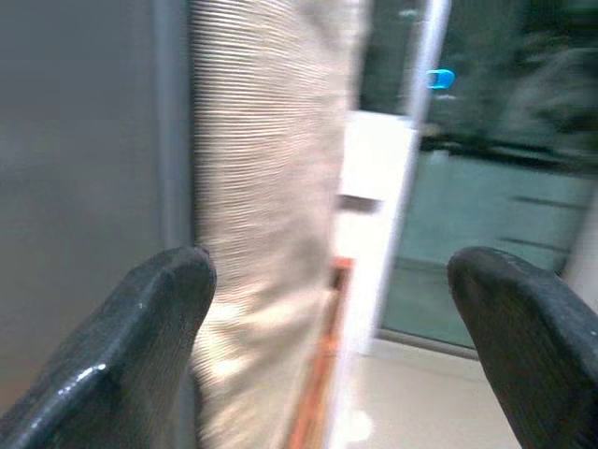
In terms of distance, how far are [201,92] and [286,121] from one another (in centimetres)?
3.8

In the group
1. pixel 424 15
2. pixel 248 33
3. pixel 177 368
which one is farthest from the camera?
pixel 424 15

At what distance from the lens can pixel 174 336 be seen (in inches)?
2.97

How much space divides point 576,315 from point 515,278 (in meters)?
0.01

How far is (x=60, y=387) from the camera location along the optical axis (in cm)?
5.3

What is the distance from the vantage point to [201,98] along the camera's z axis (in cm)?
13.8

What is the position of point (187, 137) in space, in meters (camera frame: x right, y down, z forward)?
(-0.043, -0.033, 0.144)

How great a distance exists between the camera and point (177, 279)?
78 millimetres

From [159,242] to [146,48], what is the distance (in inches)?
3.08

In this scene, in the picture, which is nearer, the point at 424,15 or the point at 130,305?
the point at 130,305

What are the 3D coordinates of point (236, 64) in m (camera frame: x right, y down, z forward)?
(-0.023, -0.057, 0.135)

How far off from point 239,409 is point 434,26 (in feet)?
3.66

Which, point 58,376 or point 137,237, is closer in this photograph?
point 58,376

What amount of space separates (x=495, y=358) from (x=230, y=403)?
0.458 ft

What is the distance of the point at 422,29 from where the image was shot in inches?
40.86

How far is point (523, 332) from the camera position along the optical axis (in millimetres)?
69

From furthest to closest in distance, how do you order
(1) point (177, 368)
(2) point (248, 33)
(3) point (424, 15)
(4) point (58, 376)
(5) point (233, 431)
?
1. (3) point (424, 15)
2. (5) point (233, 431)
3. (2) point (248, 33)
4. (1) point (177, 368)
5. (4) point (58, 376)

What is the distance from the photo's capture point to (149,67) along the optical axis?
5.40 inches

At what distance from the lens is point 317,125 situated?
7.61 inches

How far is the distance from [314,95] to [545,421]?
0.506ft

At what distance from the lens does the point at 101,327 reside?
0.06 metres

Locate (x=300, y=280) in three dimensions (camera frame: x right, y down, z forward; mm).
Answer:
(-1, 33, 224)

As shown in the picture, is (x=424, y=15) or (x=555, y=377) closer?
(x=555, y=377)
